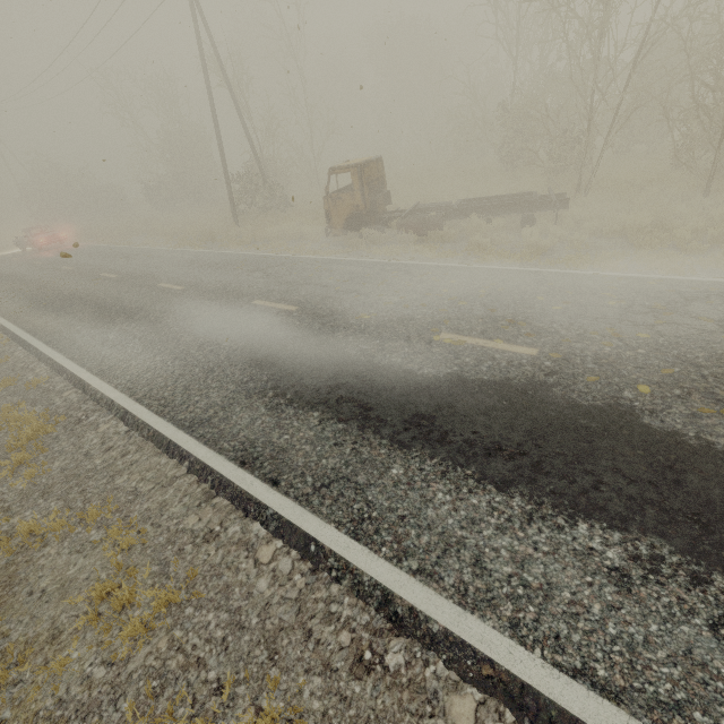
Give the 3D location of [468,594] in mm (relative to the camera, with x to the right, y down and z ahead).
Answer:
(822, 1789, 2785)

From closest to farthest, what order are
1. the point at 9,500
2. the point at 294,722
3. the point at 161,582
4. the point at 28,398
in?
1. the point at 294,722
2. the point at 161,582
3. the point at 9,500
4. the point at 28,398

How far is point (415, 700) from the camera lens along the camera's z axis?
2.44m

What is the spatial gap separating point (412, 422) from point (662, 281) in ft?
18.7

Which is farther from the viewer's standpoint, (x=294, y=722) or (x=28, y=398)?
(x=28, y=398)

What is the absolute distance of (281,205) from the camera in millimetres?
21750

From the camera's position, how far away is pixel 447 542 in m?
3.14

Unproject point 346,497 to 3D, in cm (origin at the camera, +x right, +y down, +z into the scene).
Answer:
(-16, 139, 371)

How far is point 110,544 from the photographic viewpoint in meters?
3.91

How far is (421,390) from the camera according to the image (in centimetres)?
485

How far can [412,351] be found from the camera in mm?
5719

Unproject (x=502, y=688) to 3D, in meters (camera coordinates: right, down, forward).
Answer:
(0.92, 2.13, 2.36)

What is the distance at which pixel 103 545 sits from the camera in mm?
3824

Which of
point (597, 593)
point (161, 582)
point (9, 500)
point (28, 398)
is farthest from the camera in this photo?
point (28, 398)

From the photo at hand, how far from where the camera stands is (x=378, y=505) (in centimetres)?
356

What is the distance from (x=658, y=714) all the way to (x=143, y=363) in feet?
26.5

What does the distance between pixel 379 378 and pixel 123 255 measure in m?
18.2

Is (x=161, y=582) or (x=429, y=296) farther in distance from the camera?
(x=429, y=296)

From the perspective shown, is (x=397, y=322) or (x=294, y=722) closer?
(x=294, y=722)

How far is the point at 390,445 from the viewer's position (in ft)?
13.6

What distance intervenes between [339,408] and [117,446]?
11.1 feet

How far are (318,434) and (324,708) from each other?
8.29ft
